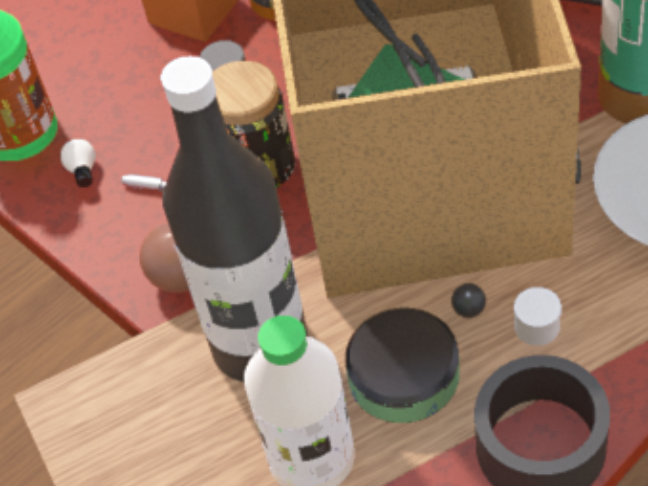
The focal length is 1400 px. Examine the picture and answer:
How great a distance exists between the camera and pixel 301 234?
116.6 centimetres

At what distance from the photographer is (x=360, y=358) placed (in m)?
1.05

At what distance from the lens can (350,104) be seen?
94.9 centimetres

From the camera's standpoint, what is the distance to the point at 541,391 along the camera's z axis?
40.81 inches

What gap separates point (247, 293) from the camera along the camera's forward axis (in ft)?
3.25

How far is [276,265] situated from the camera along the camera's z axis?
990 millimetres

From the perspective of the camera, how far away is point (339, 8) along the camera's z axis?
128.1cm

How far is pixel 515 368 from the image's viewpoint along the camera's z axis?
3.317 ft

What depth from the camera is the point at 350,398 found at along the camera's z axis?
1.07m
